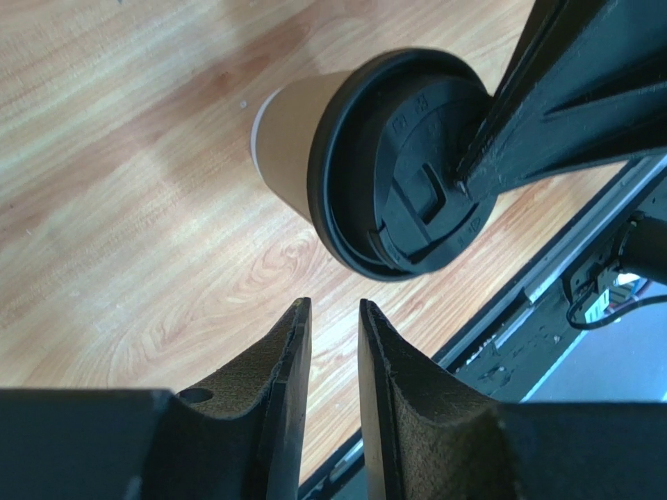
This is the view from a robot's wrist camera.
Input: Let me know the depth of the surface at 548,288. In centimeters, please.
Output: 43.9 centimeters
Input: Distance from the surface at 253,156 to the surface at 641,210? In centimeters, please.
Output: 43.9 centimeters
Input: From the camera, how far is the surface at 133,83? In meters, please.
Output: 0.192 meters
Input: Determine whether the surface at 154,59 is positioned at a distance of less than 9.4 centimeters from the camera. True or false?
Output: false
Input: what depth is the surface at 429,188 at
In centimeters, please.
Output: 16.4 centimeters
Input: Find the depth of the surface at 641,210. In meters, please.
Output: 0.471 meters
